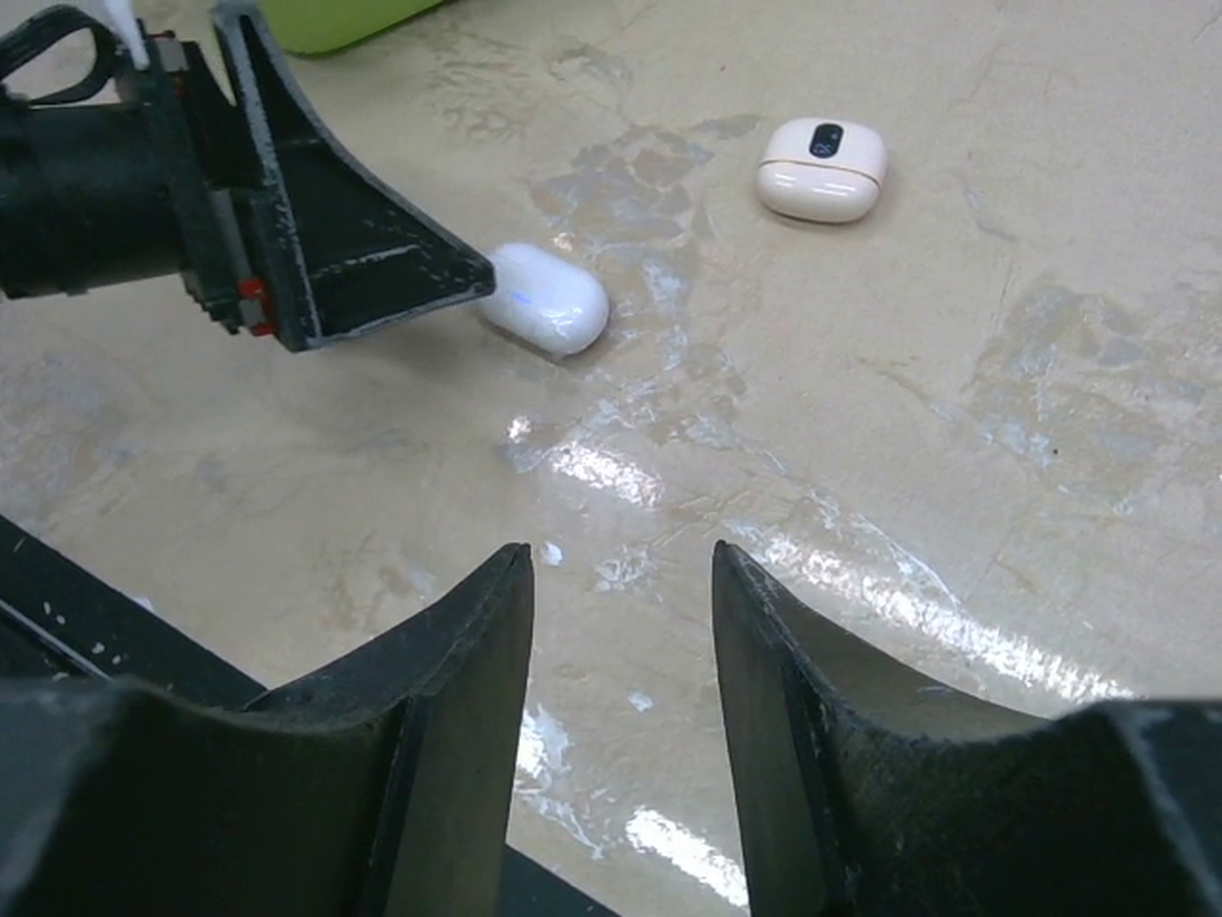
Operator: What would you say the width of the charging case at pixel (821, 172) is? Report lengths in centimetres.
Robot: around 5.1 cm
Operator: Please give distance of the white oval capsule at pixel (548, 304) from the charging case at pixel (821, 172). Report lengths in centimetres.
Robot: around 12.8 cm
